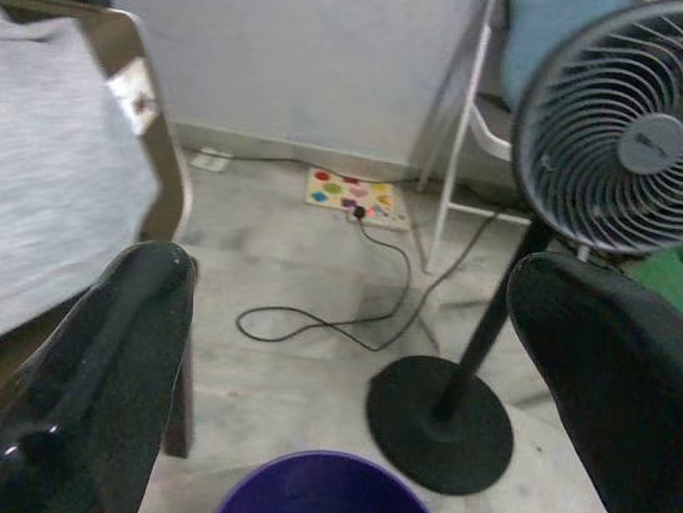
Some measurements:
What's the depth of point x=355, y=351 in this frame?
109.5 cm
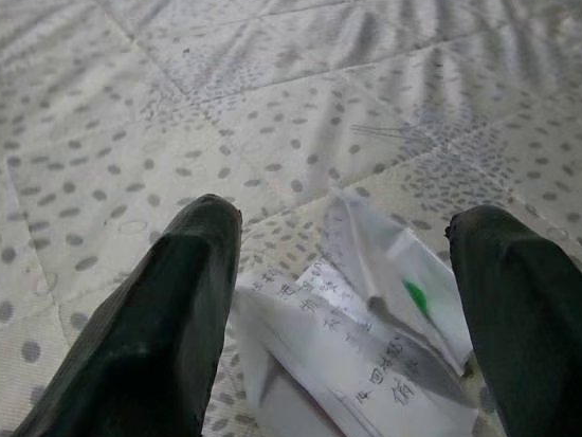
What's the depth of point x=273, y=196 in this frame?
21.4 cm
